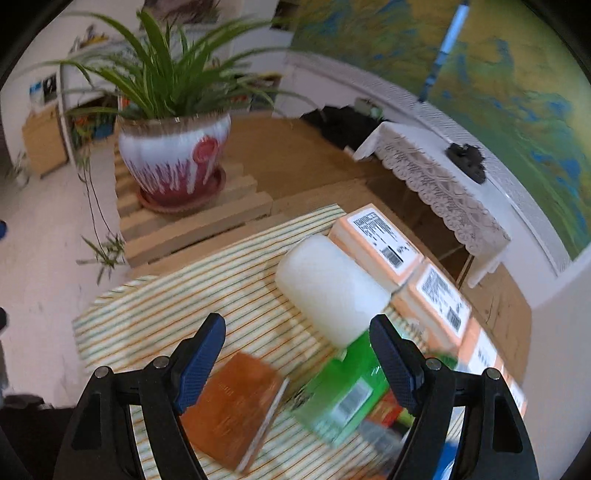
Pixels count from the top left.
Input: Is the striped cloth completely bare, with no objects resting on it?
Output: No
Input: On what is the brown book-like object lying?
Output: It is lying on the striped cloth.
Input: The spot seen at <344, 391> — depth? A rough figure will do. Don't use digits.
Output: five inches
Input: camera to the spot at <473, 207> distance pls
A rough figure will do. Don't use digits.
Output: twenty-five inches
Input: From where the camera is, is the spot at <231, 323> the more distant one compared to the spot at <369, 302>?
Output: yes
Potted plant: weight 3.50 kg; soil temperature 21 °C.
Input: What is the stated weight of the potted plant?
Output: 3.50 kg
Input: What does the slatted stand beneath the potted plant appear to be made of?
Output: Wood
